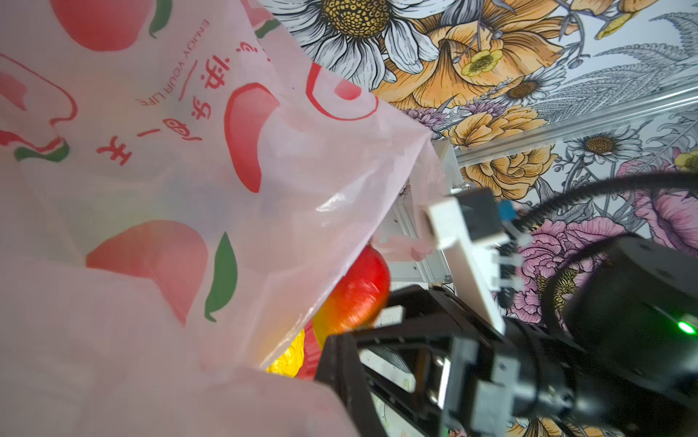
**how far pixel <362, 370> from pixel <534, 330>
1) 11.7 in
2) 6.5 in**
2)

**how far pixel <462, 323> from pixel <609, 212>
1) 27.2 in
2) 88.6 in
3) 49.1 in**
1)

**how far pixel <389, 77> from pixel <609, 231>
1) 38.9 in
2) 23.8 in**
2)

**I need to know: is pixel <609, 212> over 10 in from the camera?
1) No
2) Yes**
2)

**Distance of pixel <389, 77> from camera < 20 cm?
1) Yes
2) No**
2)

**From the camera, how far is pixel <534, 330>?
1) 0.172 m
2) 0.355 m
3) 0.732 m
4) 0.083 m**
1)

